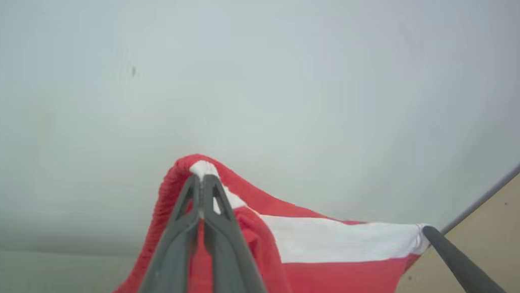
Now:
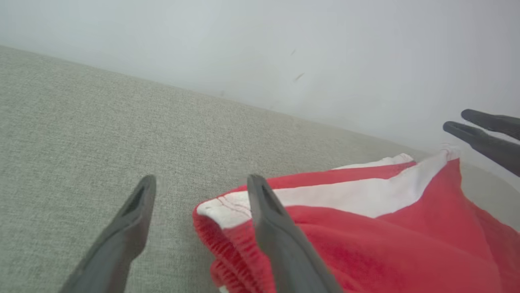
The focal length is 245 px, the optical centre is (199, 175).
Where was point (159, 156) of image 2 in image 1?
out of view
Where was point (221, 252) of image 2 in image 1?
out of view
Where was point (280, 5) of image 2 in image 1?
[140, 179]
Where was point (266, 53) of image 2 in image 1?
[134, 208]
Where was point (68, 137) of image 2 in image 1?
out of view
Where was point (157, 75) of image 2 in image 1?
[28, 231]
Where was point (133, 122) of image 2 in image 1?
out of view
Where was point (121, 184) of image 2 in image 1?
out of view
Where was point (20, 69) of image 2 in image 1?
out of view
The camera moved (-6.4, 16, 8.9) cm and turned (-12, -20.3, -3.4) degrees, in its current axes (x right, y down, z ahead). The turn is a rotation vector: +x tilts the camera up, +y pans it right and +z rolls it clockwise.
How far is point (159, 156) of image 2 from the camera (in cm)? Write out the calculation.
In image 1: out of view, so can't triangulate
Depth ≈ 19.2 cm
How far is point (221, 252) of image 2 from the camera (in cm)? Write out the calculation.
In image 1: out of view, so can't triangulate
Depth ≈ 14.3 cm
